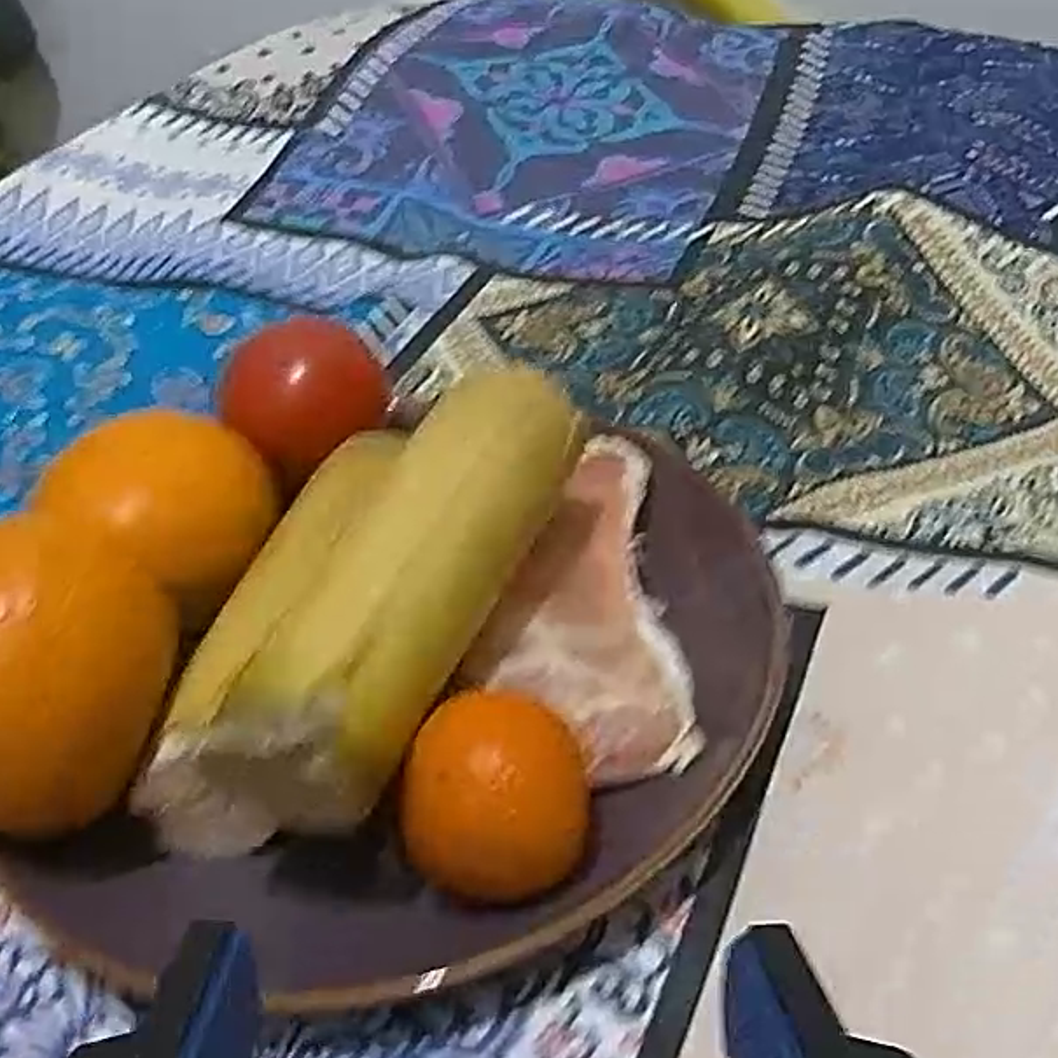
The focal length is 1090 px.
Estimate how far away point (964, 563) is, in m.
0.256
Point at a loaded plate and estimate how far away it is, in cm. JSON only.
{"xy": [338, 932], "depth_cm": 19.6}
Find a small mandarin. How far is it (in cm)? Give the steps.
Location: (495, 796)
Edges: (494, 689), (494, 908)
Size in pixels = 908 − 689 = 219 px
True size ≈ 3.8 cm
Distance = focal length × true size ÷ size in pixels = 1090 × 3.8 ÷ 219 = 18.9 cm
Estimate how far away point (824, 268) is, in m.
0.334
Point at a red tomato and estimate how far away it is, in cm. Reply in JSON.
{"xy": [303, 394], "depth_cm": 26.7}
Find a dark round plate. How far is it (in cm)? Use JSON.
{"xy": [689, 758], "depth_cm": 20.7}
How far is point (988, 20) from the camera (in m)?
0.946
